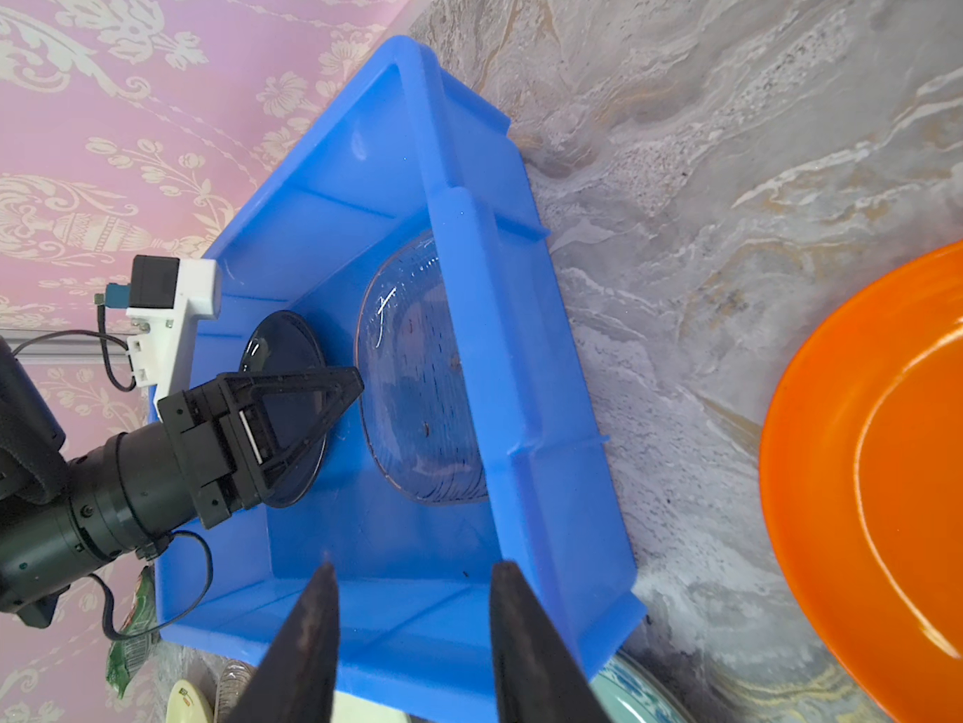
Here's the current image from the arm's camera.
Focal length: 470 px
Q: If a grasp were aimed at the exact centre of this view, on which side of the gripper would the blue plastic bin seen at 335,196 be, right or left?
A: left
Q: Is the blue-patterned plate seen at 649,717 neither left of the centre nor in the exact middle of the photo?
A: yes
